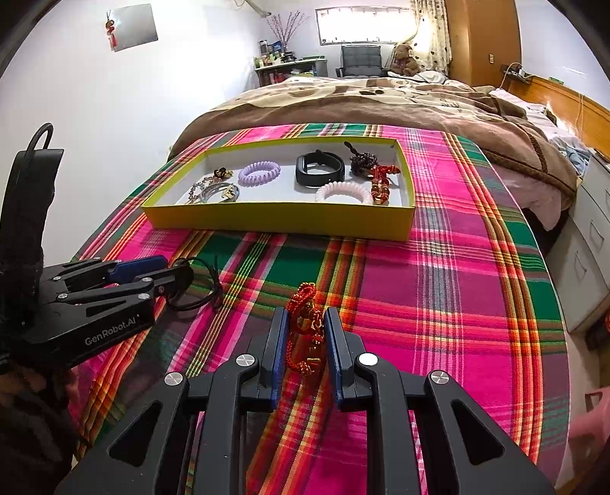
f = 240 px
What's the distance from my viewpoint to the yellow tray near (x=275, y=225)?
approximately 19.4 cm
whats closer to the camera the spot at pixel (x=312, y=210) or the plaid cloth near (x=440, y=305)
the plaid cloth near (x=440, y=305)
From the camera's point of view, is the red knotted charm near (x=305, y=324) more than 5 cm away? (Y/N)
Y
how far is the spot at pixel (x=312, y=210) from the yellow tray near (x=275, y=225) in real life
approximately 3.8 cm
